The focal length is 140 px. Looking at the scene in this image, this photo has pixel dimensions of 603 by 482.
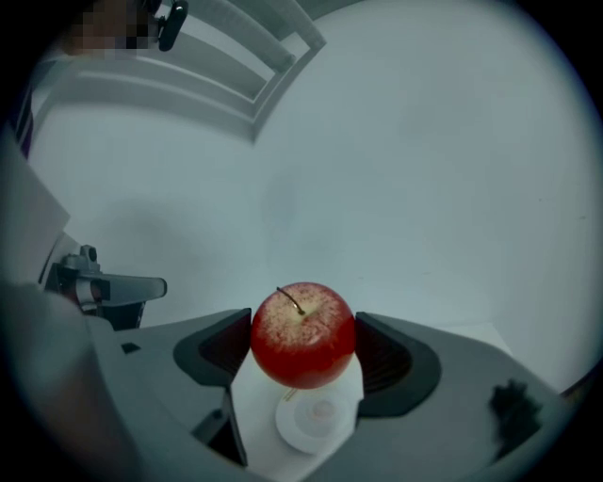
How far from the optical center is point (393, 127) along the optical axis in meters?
0.30

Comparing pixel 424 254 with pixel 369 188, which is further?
pixel 369 188

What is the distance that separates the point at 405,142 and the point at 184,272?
770mm

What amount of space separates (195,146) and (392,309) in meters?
0.90

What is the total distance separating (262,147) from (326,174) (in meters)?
0.41

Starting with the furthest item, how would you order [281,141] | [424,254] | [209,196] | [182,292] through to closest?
[281,141]
[209,196]
[182,292]
[424,254]

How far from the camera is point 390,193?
13.26 inches

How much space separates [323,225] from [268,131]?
1.850ft

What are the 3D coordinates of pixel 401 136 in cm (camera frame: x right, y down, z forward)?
(27.6, -28.6, 29.6)

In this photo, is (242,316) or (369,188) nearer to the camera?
(242,316)

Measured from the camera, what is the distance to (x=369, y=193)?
1.212ft

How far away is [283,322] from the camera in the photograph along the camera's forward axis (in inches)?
2.97

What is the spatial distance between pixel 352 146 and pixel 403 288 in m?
0.44

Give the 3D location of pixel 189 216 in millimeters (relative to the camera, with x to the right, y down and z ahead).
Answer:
(-390, -83, 415)

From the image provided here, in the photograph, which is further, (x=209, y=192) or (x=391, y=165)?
(x=209, y=192)

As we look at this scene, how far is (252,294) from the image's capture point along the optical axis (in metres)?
0.58

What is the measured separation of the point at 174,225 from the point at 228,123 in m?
0.57

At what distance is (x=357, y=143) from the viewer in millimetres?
372

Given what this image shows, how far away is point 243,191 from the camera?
610mm

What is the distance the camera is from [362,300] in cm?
39.8

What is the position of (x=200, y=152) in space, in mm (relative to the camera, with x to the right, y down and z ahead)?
(-410, -353, 445)

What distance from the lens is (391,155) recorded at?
1.055ft

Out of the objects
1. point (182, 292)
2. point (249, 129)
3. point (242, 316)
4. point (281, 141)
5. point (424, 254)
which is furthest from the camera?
point (249, 129)
